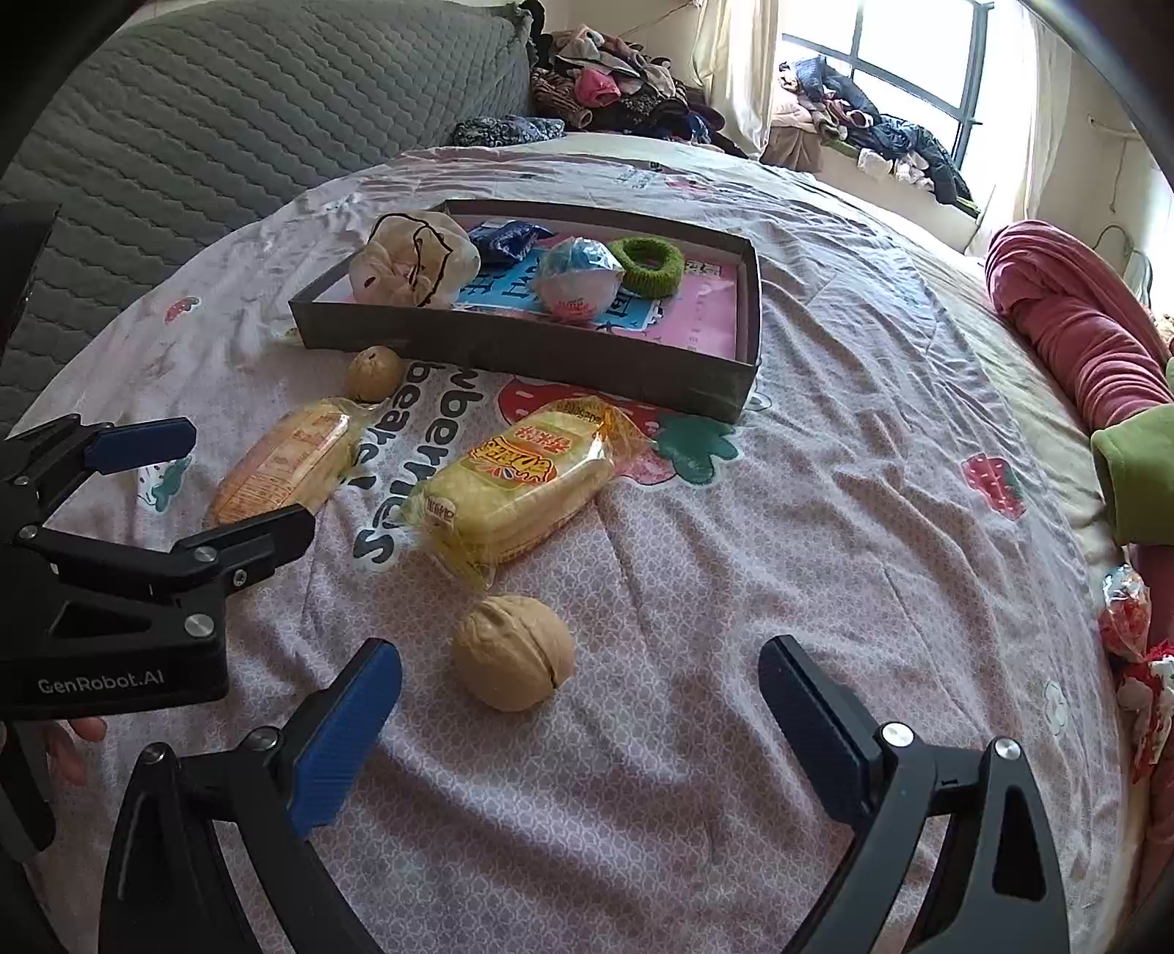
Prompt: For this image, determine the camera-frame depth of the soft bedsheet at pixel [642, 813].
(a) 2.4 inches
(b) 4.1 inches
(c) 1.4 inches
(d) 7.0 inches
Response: (b)

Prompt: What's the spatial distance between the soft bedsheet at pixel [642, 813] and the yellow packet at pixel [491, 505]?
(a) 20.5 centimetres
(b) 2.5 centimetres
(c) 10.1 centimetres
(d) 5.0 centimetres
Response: (c)

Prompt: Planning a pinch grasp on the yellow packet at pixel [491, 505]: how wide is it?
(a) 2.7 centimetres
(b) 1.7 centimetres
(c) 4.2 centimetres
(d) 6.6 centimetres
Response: (c)

